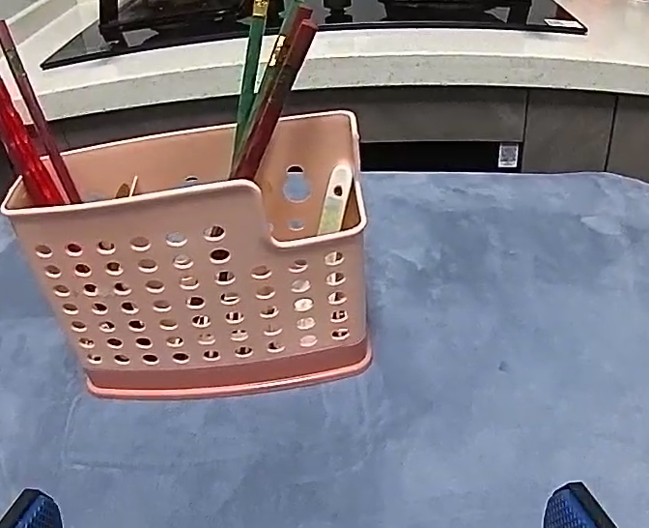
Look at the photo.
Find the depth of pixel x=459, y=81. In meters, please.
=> About 0.668 m.
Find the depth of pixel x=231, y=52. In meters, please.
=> About 0.707 m.
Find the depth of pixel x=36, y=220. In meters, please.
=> About 0.278 m.
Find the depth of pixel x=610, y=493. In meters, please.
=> About 0.283 m.
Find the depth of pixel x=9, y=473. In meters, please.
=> About 0.321 m.
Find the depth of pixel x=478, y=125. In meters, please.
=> About 0.715 m.
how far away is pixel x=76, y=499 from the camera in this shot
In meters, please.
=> Pixel x=76, y=499 sits about 0.306 m away.
